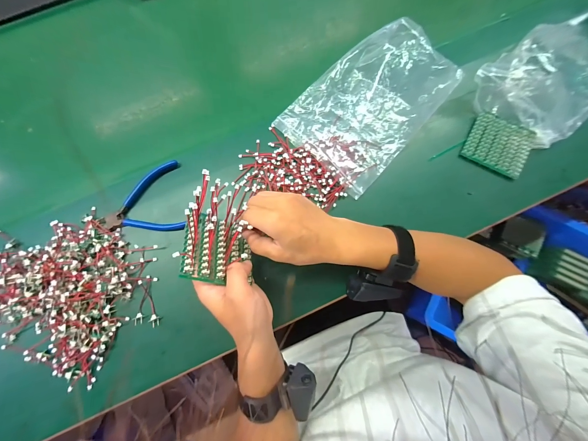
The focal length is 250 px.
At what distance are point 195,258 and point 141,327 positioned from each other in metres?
0.171

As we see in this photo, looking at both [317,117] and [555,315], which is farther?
[317,117]

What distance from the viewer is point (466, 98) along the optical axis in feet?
1.325

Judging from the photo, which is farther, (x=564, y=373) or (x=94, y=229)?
(x=94, y=229)

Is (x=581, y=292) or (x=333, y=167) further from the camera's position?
(x=581, y=292)

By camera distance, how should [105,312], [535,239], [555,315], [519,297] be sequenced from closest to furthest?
1. [555,315]
2. [519,297]
3. [105,312]
4. [535,239]

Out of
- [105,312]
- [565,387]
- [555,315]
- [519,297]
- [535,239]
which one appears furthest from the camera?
[535,239]

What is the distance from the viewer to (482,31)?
0.464 m

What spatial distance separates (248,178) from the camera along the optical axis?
37.9 centimetres

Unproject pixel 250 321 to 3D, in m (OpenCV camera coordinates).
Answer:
(-0.045, 0.103, 0.253)

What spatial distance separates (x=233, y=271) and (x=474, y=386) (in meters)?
0.283

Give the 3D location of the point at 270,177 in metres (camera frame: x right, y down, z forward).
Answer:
(-0.036, -0.066, 0.377)

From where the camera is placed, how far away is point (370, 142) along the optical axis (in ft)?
1.260

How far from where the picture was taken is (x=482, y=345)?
0.272 m

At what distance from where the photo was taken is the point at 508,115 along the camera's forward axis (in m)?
0.389

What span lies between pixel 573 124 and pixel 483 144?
5.24 inches

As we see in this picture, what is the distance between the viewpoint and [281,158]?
37.6cm

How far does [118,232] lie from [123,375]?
197mm

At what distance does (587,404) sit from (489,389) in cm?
6.9

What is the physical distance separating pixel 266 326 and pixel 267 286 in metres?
0.084

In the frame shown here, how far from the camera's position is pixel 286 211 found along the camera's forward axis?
252 mm

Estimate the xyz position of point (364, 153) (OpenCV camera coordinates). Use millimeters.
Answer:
(109, -103, 381)

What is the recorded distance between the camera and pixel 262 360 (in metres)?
0.267
